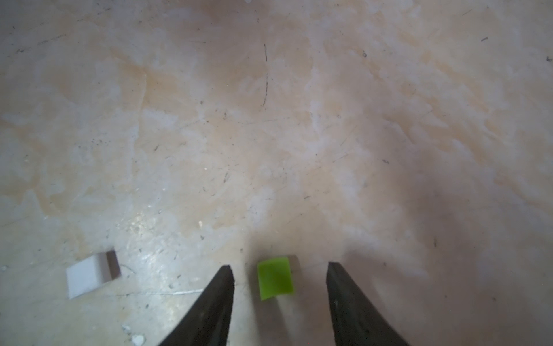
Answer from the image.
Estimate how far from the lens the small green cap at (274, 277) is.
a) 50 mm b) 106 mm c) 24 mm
b
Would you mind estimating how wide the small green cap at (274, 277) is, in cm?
1.9 cm.
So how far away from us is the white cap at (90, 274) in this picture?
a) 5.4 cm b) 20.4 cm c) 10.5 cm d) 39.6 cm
c
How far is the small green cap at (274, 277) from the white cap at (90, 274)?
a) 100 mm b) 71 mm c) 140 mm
a
